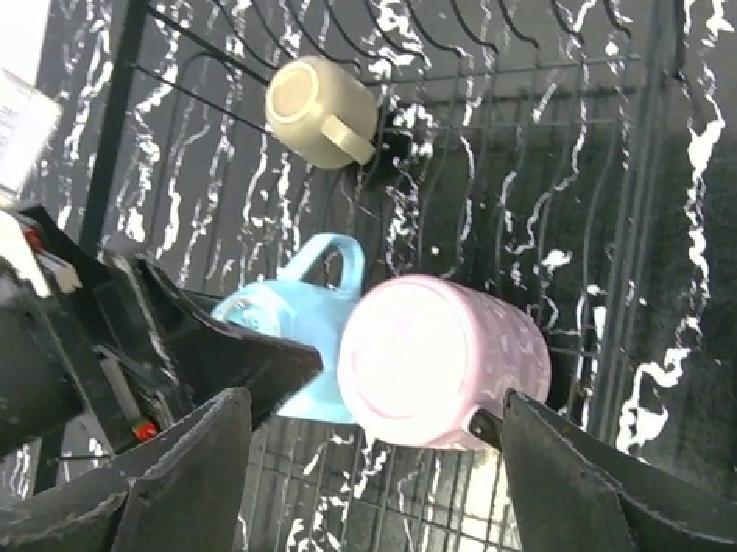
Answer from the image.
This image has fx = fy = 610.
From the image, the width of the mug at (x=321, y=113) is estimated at 8 centimeters.
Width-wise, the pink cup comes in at 8 centimeters.
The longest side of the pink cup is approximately 11 centimeters.
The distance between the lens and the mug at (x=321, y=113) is 38 centimeters.
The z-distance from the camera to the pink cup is 28 centimeters.
